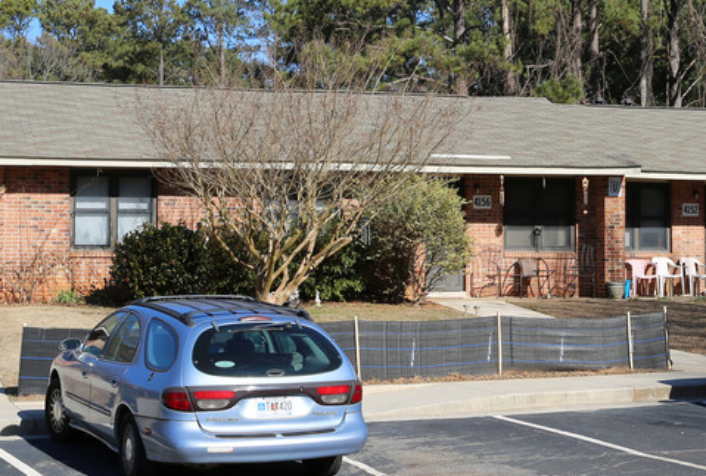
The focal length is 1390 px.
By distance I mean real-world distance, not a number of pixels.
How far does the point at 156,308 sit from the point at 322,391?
1.91m

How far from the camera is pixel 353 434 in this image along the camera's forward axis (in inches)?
457

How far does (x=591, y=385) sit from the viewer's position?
17726mm

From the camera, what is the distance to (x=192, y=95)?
28277 millimetres

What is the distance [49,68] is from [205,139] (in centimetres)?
4694

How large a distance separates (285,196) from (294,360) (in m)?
10.2

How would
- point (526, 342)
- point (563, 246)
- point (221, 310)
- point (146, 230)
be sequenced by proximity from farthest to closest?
point (563, 246) > point (146, 230) > point (526, 342) > point (221, 310)

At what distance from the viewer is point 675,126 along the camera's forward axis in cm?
3307

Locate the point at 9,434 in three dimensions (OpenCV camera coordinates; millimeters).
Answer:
(-3476, 1987, 14716)

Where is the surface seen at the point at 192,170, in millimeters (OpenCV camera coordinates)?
(-2506, -1072, 22164)

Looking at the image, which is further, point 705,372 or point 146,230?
point 146,230

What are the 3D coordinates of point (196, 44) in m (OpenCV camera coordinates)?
(-7.30, -9.08, 65.94)

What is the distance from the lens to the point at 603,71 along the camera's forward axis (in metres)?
53.4

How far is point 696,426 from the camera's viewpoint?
15132 millimetres

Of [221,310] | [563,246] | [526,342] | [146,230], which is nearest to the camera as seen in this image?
[221,310]

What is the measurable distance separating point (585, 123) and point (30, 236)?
43.7 ft

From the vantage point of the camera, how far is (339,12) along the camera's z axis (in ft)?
150

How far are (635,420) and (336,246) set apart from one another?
694 centimetres

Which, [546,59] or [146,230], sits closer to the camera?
[146,230]

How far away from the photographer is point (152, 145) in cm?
2596

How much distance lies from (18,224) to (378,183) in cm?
731

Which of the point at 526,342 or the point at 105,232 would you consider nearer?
the point at 526,342

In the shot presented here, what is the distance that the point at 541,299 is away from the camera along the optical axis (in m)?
27.9
